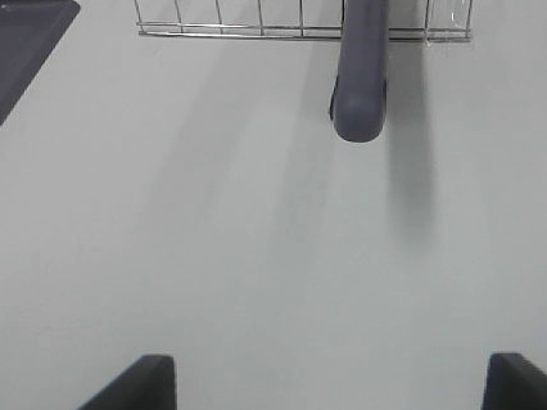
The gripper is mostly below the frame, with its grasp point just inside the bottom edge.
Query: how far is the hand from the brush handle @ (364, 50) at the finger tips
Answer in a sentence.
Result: The brush handle @ (364, 50) lies roughly 263 mm from the fingertips.
